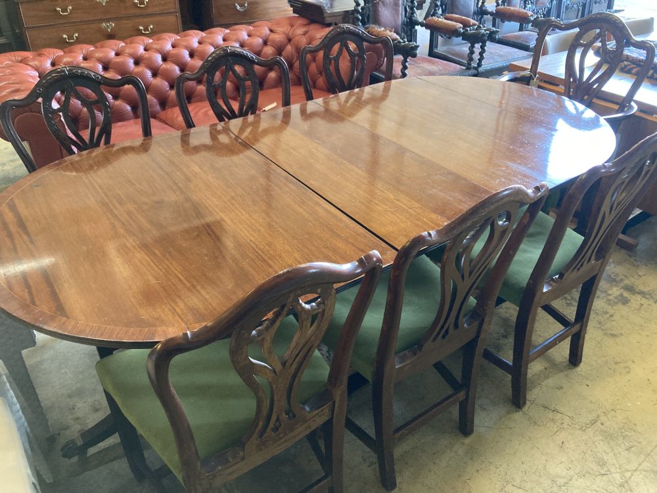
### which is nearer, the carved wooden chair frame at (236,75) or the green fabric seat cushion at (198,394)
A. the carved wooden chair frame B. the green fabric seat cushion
B

